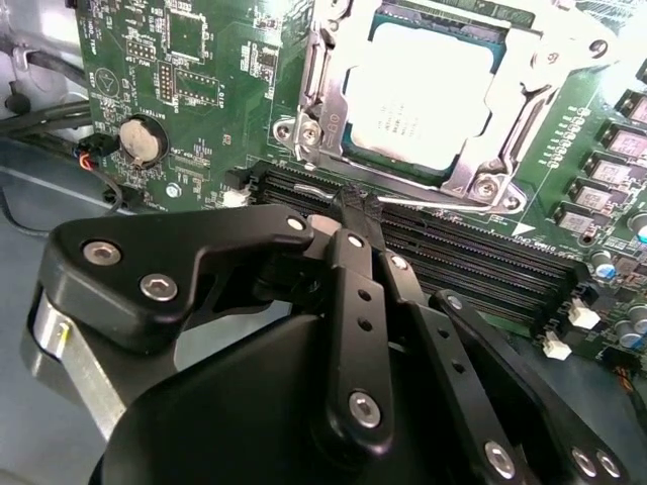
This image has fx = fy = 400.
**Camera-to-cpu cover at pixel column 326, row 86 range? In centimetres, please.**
14.3 cm

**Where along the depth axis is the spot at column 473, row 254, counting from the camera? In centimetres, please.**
16.9 cm

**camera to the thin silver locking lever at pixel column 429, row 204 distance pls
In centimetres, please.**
16.1 cm

